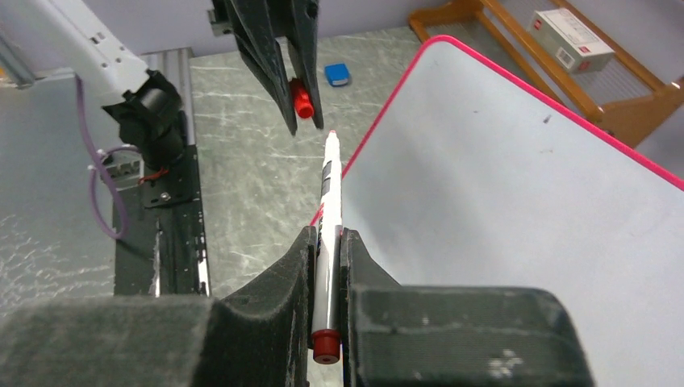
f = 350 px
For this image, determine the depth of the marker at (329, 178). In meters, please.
0.17 m

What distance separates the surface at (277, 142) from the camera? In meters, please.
0.61 m

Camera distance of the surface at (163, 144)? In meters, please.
0.52 m

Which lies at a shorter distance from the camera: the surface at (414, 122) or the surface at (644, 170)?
The surface at (644, 170)

